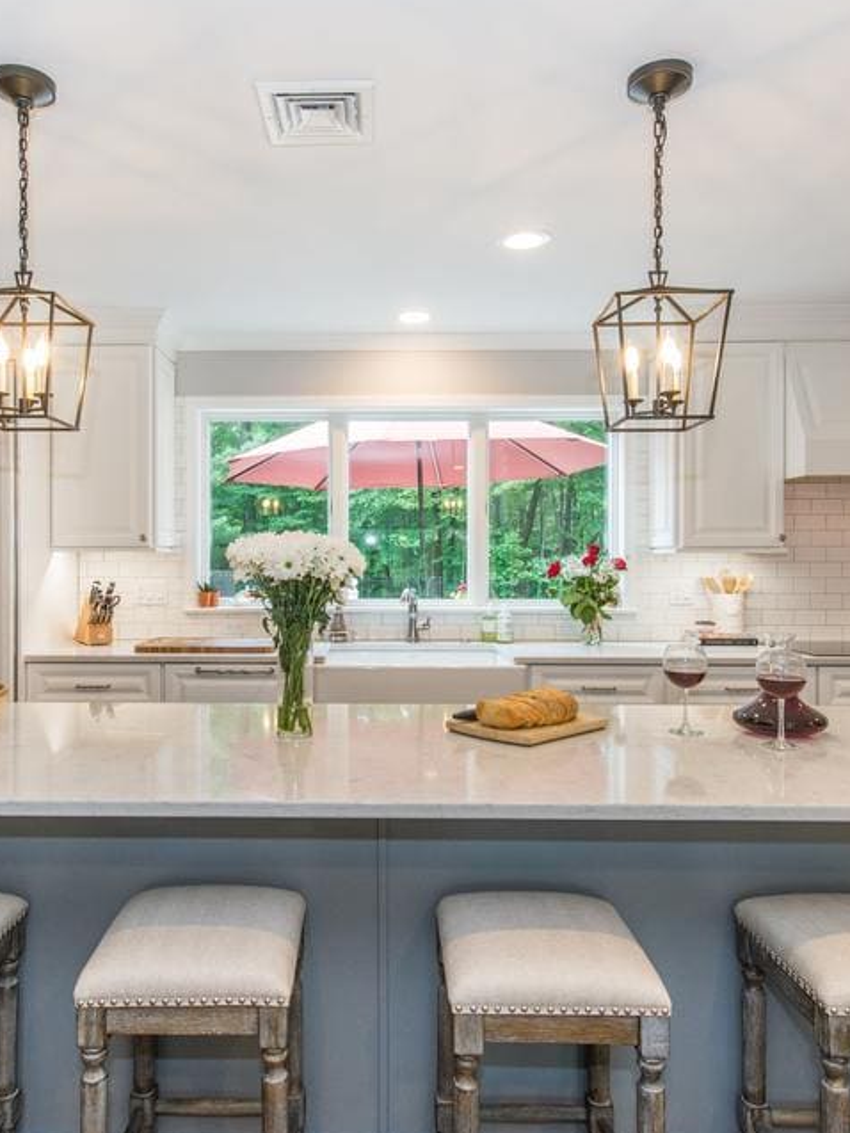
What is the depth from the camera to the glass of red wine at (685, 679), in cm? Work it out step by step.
Opposite edges: (685, 634), (685, 736)
Physical span parallel to the image plane ≈ 23.1 cm
Span in pixels = 736 − 634 = 102 px
Focal length ≈ 890 px
Distance = focal length × physical span ÷ span in pixels = 890 × 23.1 ÷ 102 = 201.6 cm
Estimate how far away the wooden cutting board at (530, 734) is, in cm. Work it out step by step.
Opposite edges: (448, 730), (607, 727)
Physical span parallel to the image plane ≈ 37.5 cm
Span in pixels = √((607 − 448)² + (730 − 727)²) = 159 px
Distance = focal length × physical span ÷ span in pixels = 890 × 37.5 ÷ 159 = 209.9 cm
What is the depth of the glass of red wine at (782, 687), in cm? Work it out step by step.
Opposite edges: (782, 639), (782, 750)
Physical span parallel to the image plane ≈ 25.3 cm
Span in pixels = 750 − 639 = 111 px
Distance = focal length × physical span ÷ span in pixels = 890 × 25.3 ÷ 111 = 202.9 cm
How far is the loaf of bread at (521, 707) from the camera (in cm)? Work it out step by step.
Opposite edges: (475, 718), (578, 702)
Physical span parallel to the image plane ≈ 25.0 cm
Span in pixels = √((578 − 475)² + (718 − 702)²) = 104 px
Distance = focal length × physical span ÷ span in pixels = 890 × 25.0 ÷ 104 = 213.9 cm
